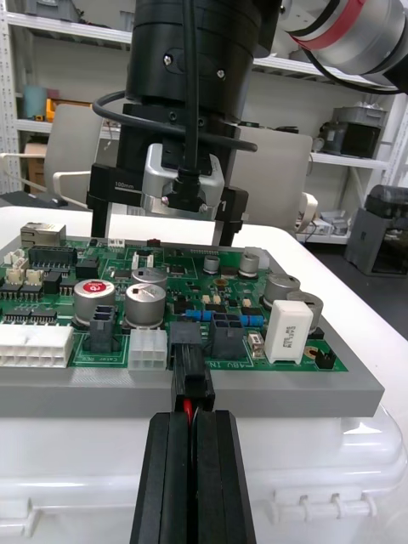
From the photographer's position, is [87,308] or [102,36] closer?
[87,308]

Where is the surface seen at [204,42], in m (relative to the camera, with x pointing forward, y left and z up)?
(0.183, -0.002, 0.127)

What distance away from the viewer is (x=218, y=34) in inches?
7.25

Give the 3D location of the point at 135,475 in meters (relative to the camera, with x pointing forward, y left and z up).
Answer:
(0.135, 0.027, -0.084)

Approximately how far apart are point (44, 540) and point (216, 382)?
0.347 ft

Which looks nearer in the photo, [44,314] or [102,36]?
[44,314]

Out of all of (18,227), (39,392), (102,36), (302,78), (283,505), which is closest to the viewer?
(39,392)

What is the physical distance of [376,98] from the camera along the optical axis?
2.670 m

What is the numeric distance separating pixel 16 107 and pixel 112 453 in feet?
8.410

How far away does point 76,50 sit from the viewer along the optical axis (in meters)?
2.320

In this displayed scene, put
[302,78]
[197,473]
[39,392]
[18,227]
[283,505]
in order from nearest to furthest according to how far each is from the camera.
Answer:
[197,473], [39,392], [283,505], [18,227], [302,78]

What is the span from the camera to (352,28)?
0.872 ft

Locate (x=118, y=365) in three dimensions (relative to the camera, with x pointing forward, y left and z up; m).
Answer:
(0.132, 0.033, -0.038)

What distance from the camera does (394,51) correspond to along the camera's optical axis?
0.934 ft

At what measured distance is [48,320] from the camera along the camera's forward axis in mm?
158

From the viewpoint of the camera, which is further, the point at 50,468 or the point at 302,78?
the point at 302,78

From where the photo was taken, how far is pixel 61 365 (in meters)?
0.126

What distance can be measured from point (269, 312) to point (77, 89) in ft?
9.100

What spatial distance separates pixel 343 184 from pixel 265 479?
3292 mm

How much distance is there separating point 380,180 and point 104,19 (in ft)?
7.847

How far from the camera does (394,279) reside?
255.9cm

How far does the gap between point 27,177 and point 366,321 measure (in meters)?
2.248

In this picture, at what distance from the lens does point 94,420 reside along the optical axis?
129 millimetres
